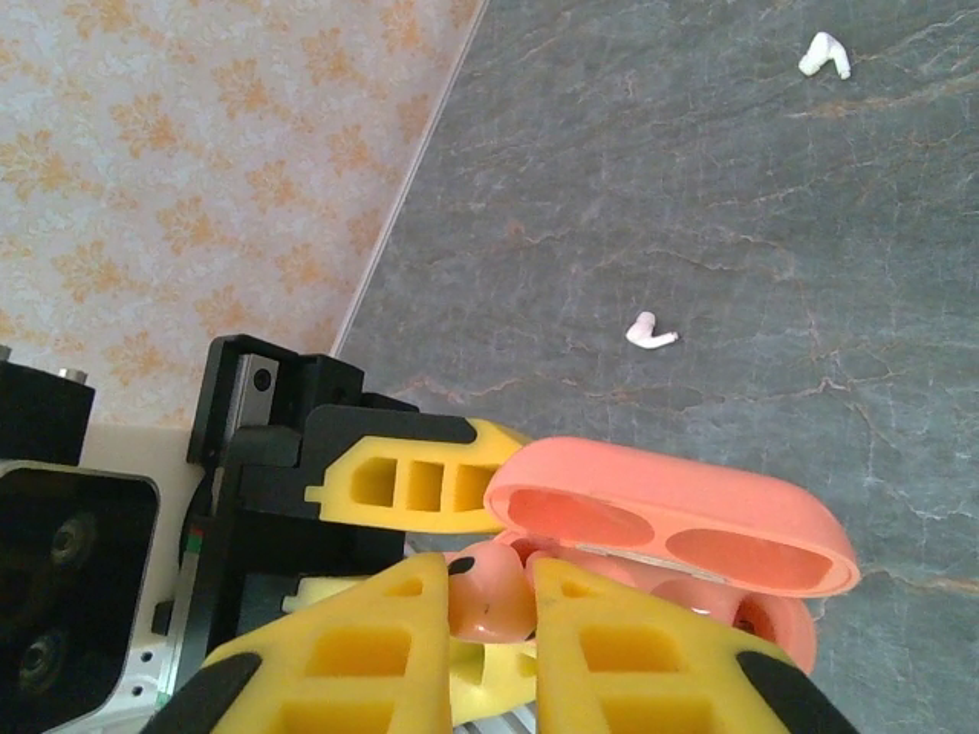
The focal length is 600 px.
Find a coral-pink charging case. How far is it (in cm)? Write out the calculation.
Pixel: (562, 493)
Edge pixels: (495, 476), (841, 591)
Apparent span = √((841 − 495)² + (591 − 476)²) = 365 px
True span ≈ 6.0 cm
Depth = focal length × true span / apparent span = 600 × 6.0 / 365 = 9.9 cm
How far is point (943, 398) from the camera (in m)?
0.28
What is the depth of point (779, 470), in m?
0.32
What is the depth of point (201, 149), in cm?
56.6
